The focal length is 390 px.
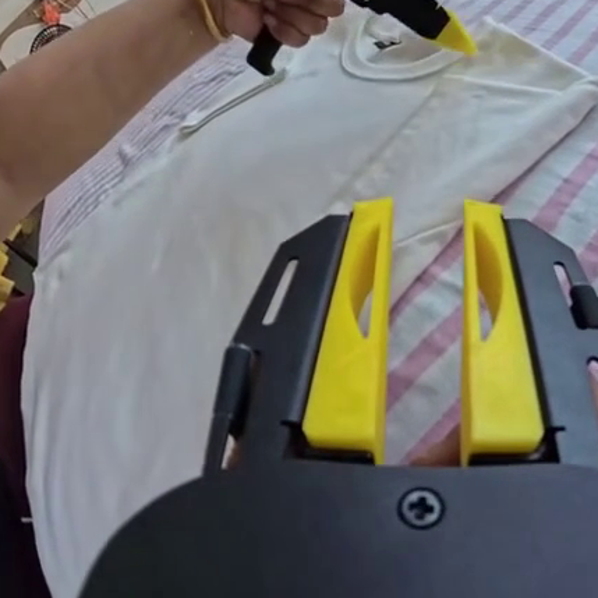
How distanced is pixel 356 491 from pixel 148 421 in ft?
1.09

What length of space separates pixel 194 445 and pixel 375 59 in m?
0.46

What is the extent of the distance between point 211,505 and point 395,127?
35.3 cm

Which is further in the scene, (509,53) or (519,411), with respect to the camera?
(509,53)

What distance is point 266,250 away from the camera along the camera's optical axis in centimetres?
35.5

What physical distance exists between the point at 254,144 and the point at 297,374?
44.5 centimetres

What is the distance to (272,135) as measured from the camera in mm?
457

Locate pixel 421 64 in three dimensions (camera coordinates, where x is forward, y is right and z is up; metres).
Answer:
(0.359, 0.123, 0.253)

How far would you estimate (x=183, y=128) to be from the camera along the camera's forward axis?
64.1 centimetres

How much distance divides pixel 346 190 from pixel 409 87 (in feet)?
0.48

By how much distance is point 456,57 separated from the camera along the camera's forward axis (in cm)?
33.1

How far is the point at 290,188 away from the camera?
0.38 m

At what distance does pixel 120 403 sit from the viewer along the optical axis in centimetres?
38.2

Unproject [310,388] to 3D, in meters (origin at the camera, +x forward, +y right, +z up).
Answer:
(0.076, 0.002, -0.017)

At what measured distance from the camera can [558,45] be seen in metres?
0.27

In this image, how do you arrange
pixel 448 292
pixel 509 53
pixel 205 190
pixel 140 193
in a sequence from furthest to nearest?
pixel 140 193 > pixel 205 190 > pixel 509 53 > pixel 448 292

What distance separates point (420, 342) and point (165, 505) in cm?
19.4

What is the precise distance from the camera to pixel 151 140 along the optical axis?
0.77 metres

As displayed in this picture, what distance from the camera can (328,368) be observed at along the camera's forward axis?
0.255 feet

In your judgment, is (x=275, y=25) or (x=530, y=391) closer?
(x=530, y=391)

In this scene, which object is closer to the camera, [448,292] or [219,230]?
[448,292]

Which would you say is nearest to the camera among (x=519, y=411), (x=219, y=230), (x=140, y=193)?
(x=519, y=411)

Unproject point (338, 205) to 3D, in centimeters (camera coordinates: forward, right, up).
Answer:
(32.5, 3.2, 7.8)
